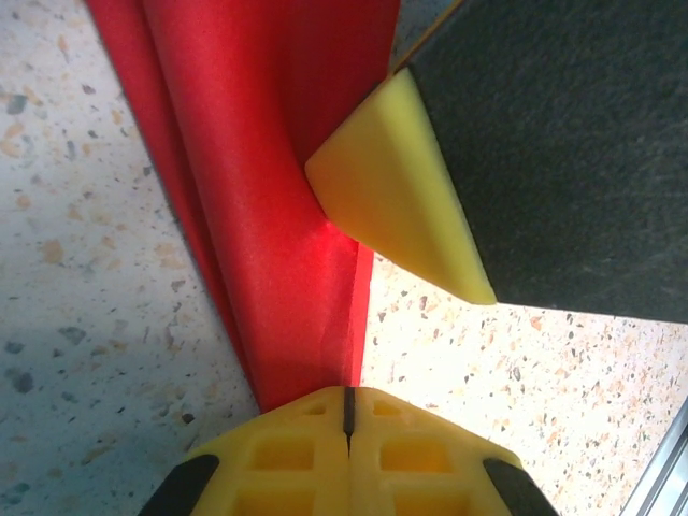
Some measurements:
Question: How far is the spot at [201, 117] from me, looking through this camera? Reply in plain English.
Answer: From the viewpoint of this photo, the spot at [201, 117] is 7.2 centimeters away.

Question: Between the spot at [170, 122] and the spot at [610, 158], which is nearer the lens? Reply in plain English.
Answer: Of the spot at [170, 122] and the spot at [610, 158], the one nearer the lens is the spot at [610, 158].

Question: Which is at less depth: the spot at [337, 82] or the spot at [583, 347]? Reply in plain English.
Answer: Looking at the spot at [337, 82] and the spot at [583, 347], what sits nearer the lens is the spot at [337, 82].

Question: Distance of the spot at [324, 230] from the lens? Reply in plain English.
Answer: The spot at [324, 230] appears at a camera distance of 8.7 centimeters.

Question: Find the depth of the spot at [54, 123]. Reply in plain English.
Answer: The scene depth at the spot at [54, 123] is 6.4 centimeters.

Question: Roughly how far is the spot at [170, 122] from the spot at [324, 230] in the actual scene? Reply in plain English.
Answer: The 3D distance between the spot at [170, 122] and the spot at [324, 230] comes to 3.5 centimeters.

